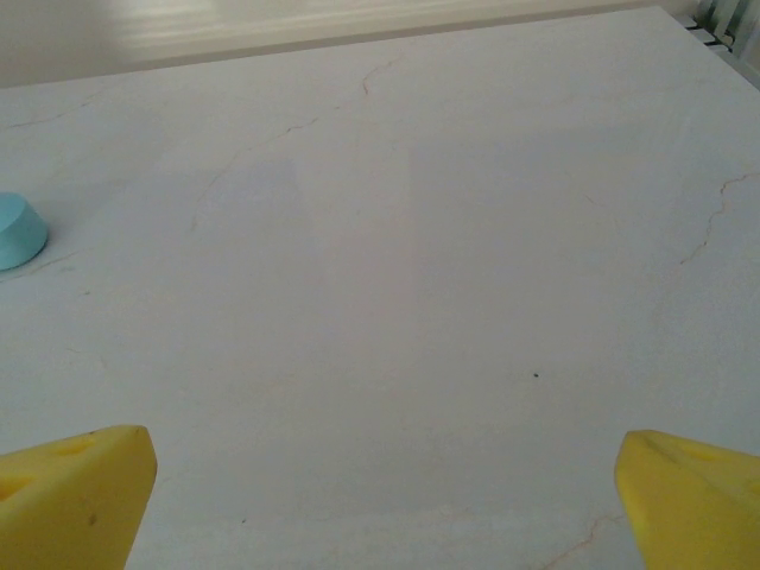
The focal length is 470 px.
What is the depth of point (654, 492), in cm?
8.2
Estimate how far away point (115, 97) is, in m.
0.36
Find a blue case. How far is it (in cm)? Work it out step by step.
Pixel: (18, 228)
Opposite edges: (24, 197), (24, 264)
Size in the image = 264 − 197 = 67 px
True size ≈ 3.5 cm
Distance from the camera = focal length × true size ÷ size in the image = 470 × 3.5 ÷ 67 = 24.6 cm
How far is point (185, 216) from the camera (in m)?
0.26
